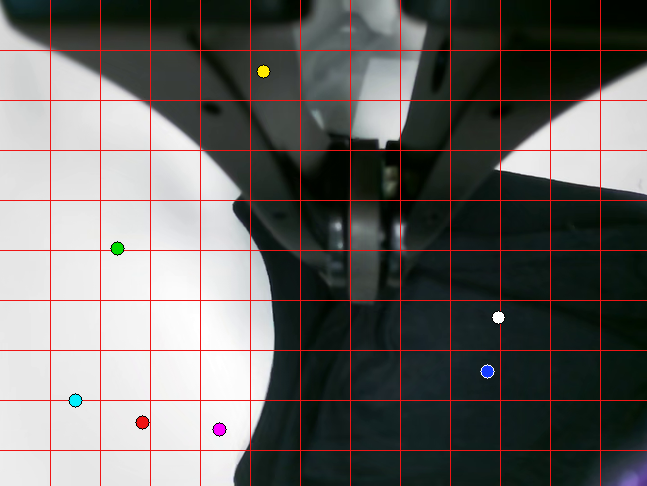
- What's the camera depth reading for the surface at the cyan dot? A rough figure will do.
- 19 cm
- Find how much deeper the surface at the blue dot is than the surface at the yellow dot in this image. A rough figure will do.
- 11 cm
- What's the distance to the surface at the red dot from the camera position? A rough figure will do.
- 19 cm
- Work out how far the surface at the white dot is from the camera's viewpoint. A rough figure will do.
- 17 cm
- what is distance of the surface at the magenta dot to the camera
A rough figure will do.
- 19 cm
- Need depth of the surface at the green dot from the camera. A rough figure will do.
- 19 cm
